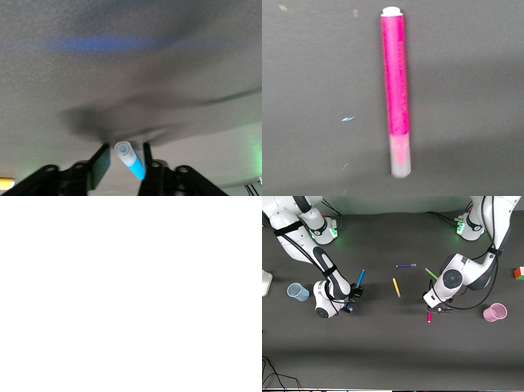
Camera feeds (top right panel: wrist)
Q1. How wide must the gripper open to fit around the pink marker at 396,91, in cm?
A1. 1.7 cm

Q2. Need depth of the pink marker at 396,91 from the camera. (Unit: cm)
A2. 24.8 cm

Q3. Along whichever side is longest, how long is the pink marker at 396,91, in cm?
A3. 13.9 cm

